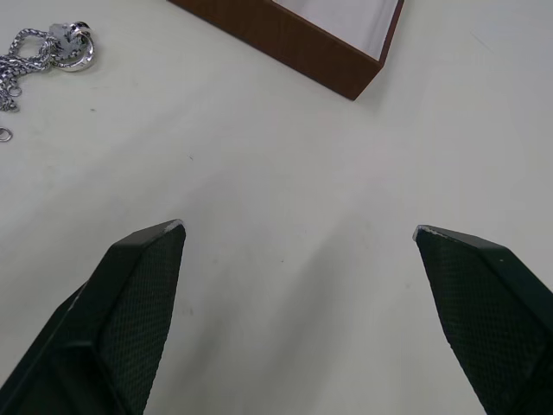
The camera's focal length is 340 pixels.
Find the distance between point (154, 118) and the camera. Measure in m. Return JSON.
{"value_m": 0.149}
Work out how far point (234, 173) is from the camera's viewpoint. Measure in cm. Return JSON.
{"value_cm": 15.1}
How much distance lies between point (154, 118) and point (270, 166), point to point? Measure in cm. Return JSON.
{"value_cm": 5.6}
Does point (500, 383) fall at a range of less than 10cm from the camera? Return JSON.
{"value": true}
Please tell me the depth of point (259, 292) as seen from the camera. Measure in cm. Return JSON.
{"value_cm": 13.9}
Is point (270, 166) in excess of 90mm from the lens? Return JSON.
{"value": true}
